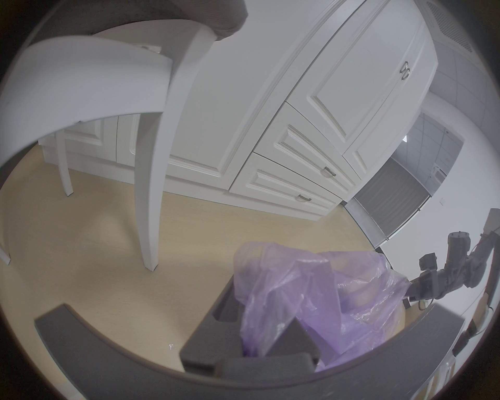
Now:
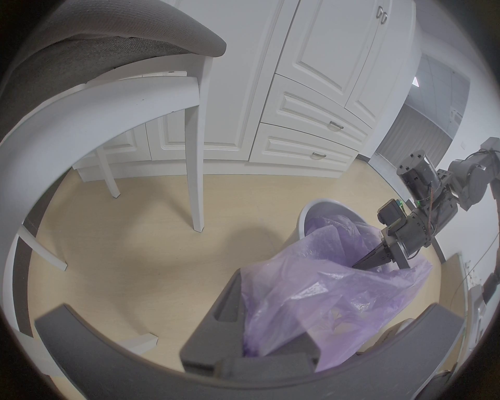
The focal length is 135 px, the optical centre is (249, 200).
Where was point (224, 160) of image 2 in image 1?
[200, 184]
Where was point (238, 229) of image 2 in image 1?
[199, 274]
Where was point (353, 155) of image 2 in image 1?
[337, 202]
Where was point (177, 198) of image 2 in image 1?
[135, 217]
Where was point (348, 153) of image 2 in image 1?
[332, 199]
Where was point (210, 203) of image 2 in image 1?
[171, 233]
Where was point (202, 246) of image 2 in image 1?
[152, 290]
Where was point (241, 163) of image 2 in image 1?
[219, 191]
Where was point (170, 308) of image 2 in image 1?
hidden
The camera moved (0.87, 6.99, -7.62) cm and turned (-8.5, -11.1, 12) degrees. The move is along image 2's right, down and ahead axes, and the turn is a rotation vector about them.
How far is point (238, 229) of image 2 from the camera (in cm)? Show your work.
In image 1: (199, 274)
Lens distortion: too large to triangulate
Depth ≈ 44.4 cm
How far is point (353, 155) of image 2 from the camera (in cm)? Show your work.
In image 1: (337, 202)
Lens distortion: too large to triangulate
Depth ≈ 76.8 cm
